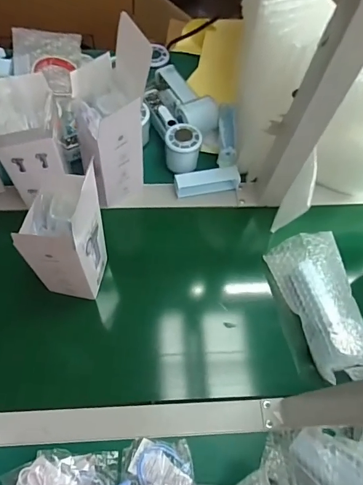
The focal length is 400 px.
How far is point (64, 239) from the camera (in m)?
0.482
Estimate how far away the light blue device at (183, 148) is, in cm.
64.8
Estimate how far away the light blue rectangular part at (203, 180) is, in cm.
64.6
